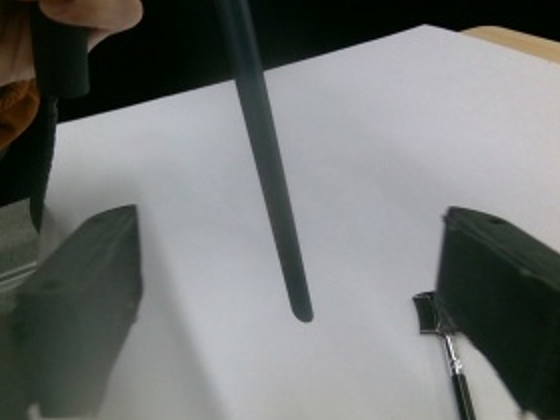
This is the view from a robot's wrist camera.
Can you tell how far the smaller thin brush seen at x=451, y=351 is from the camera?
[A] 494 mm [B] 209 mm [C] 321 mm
B
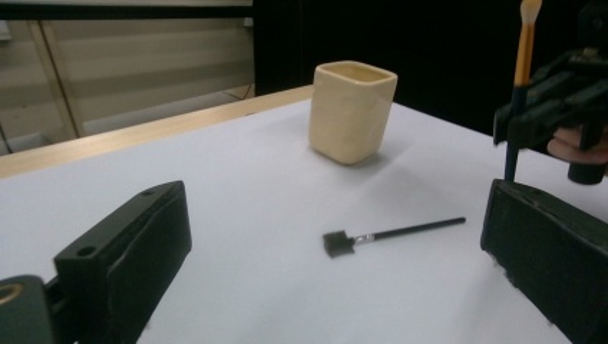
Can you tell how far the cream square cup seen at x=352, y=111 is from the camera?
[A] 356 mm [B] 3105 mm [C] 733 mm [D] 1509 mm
A
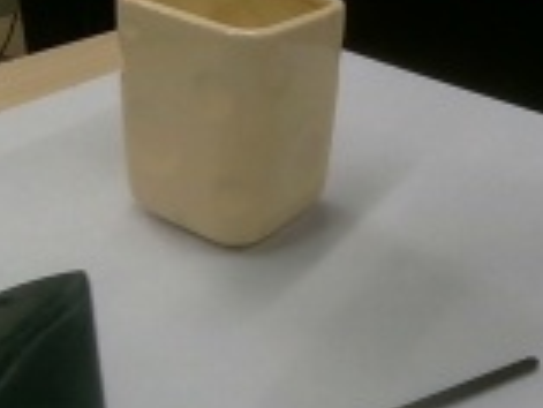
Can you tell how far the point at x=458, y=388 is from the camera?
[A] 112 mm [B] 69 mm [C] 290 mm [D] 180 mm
C
